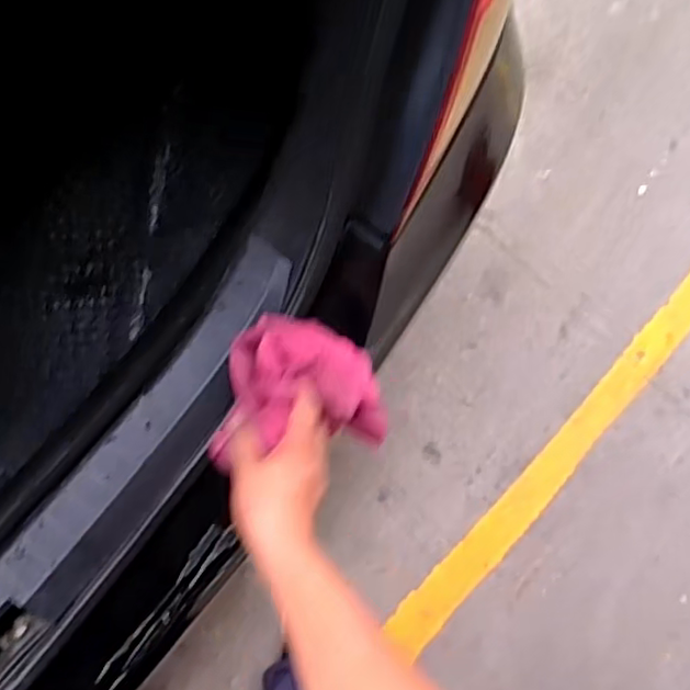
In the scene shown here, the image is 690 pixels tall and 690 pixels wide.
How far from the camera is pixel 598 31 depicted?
4.796 feet

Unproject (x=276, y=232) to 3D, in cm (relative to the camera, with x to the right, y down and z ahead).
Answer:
(-5.6, -9.2, 58.3)

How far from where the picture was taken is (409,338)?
1.35 meters

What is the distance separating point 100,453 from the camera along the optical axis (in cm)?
56.5

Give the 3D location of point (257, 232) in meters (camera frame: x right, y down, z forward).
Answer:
(-0.073, -0.093, 0.589)

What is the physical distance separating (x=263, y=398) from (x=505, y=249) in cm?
95.6

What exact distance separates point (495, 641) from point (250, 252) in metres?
0.99

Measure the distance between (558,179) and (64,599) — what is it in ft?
4.08

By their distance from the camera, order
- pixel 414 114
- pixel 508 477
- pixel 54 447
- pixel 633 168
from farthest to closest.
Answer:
1. pixel 633 168
2. pixel 508 477
3. pixel 54 447
4. pixel 414 114

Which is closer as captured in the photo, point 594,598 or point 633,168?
point 594,598

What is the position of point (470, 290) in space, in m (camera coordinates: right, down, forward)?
(0.240, -0.104, 1.396)

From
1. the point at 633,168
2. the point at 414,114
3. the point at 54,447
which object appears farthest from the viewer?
the point at 633,168

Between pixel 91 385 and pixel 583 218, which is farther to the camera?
pixel 583 218

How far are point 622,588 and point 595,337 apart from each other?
0.48 metres

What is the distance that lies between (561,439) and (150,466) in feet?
3.19

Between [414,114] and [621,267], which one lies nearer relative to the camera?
[414,114]

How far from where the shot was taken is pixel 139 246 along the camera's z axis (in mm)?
788

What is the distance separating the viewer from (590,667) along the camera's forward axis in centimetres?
130.2

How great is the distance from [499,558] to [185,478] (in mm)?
873

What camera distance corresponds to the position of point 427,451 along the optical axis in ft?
4.35

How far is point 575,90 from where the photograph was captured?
4.839 feet

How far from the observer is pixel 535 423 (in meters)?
1.34

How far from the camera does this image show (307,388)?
56.4cm
